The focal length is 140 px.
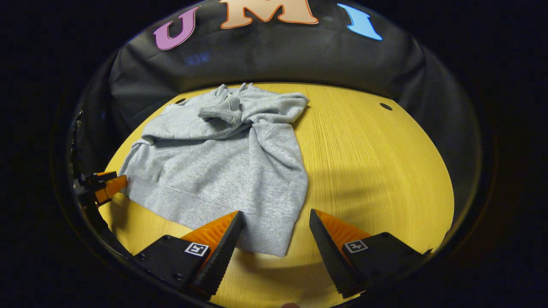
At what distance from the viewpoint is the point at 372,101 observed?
38.6 centimetres

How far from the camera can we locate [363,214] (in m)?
0.140

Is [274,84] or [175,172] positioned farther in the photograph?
[274,84]

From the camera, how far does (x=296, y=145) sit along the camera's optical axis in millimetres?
221

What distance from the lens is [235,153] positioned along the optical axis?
0.692ft

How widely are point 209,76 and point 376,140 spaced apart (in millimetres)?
675

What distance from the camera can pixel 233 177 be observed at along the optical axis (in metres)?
0.183

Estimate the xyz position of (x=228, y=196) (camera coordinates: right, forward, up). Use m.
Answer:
(-0.059, 0.161, -0.057)

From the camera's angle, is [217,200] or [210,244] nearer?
[210,244]

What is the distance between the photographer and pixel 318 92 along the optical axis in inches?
16.46

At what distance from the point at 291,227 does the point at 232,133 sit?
196 millimetres

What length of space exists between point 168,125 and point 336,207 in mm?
346

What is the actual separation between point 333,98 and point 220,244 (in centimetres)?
48.1

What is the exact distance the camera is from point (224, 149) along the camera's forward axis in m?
0.219

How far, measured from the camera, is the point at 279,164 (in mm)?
196

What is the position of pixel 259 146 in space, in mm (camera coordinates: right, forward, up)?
(-24, 212, 19)

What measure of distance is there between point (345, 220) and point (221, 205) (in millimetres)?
156

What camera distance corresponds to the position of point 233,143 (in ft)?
0.752

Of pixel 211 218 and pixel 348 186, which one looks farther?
pixel 348 186

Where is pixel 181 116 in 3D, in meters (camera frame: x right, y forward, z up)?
(-0.219, 0.255, 0.108)

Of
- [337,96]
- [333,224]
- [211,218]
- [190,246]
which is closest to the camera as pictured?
[190,246]

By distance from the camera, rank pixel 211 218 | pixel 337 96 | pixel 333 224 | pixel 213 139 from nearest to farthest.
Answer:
pixel 333 224, pixel 211 218, pixel 213 139, pixel 337 96

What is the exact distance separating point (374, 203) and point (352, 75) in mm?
554
